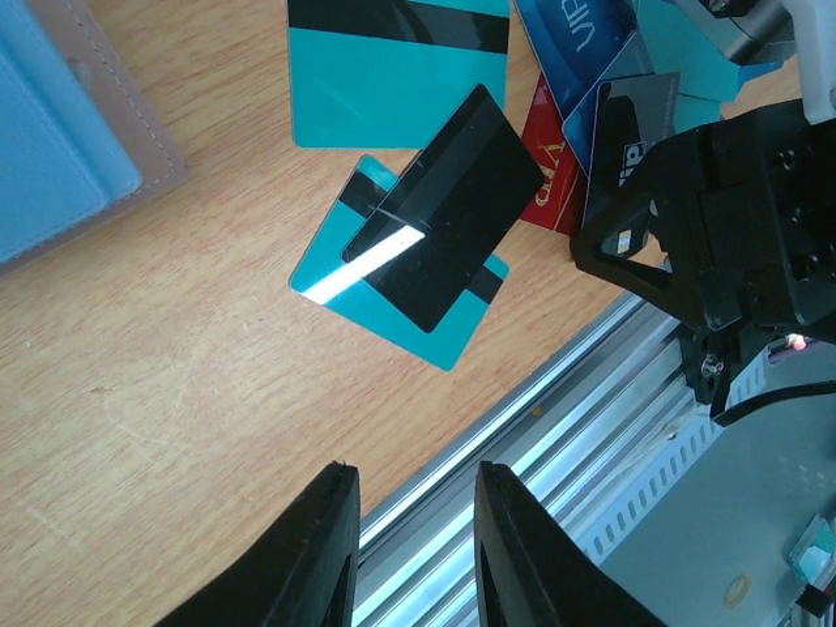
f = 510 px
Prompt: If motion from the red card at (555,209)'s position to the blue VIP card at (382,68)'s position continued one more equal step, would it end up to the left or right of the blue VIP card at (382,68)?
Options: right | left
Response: left

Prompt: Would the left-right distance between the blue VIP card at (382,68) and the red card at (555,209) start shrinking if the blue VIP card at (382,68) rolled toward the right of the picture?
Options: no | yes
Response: yes

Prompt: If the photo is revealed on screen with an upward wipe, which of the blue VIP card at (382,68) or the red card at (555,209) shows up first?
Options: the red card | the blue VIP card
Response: the red card

